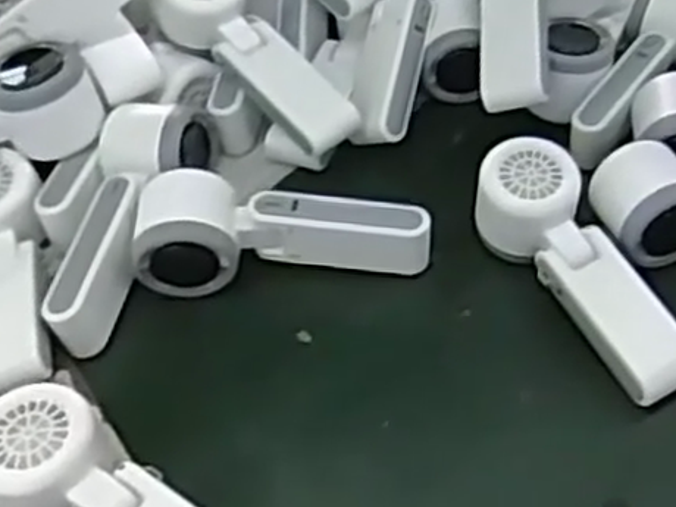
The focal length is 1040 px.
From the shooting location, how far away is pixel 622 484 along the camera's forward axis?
502mm

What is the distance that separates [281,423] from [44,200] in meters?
0.196

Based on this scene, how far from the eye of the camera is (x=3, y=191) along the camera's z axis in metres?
0.628

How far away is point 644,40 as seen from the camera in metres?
0.660

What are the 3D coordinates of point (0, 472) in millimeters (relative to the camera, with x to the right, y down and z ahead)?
(-151, 98, 501)

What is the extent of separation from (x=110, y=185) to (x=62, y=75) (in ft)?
0.240

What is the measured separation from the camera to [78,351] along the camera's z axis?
59.3 cm

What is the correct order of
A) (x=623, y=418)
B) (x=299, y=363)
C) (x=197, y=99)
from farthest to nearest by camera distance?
(x=197, y=99), (x=299, y=363), (x=623, y=418)

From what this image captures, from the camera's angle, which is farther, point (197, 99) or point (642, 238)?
point (197, 99)

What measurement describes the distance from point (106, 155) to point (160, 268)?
3.73 inches

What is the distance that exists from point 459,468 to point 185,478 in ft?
0.447

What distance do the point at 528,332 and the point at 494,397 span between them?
0.146 feet

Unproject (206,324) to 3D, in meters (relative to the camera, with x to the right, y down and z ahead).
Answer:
(-0.074, 0.040, 0.613)

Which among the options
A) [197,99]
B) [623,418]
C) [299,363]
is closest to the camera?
[623,418]

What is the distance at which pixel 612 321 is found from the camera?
53.8 cm

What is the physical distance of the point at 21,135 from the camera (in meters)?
0.641

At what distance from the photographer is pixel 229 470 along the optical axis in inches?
21.31

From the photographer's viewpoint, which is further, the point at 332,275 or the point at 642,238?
the point at 332,275

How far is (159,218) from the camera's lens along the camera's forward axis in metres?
0.607

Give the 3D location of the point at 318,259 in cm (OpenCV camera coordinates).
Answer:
(-1.1, 0.3, 60.4)

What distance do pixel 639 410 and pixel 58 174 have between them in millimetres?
365

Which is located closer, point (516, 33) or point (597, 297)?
point (597, 297)

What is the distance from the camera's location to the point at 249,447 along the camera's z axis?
0.552 metres
